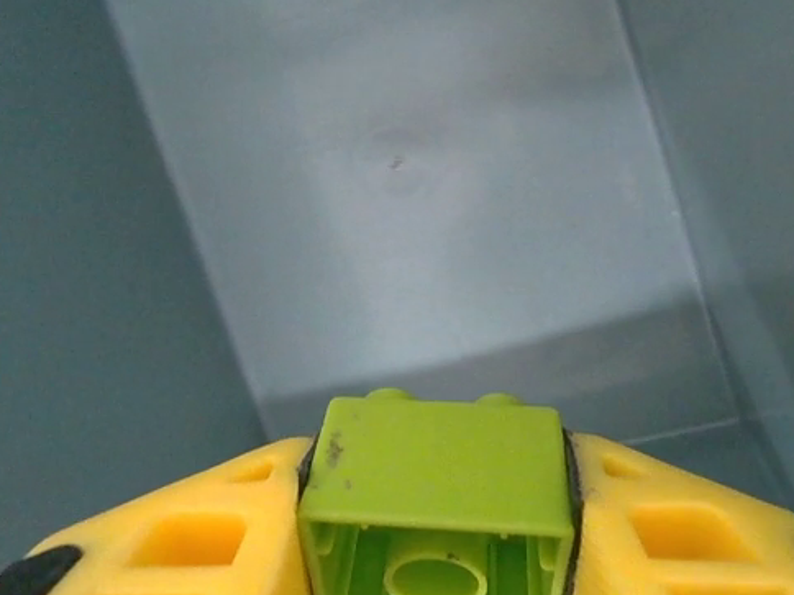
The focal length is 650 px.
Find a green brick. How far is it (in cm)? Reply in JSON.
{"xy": [437, 500], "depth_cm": 7.2}
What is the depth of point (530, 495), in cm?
7.2
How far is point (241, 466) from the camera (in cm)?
8.0
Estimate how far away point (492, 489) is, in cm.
7.3
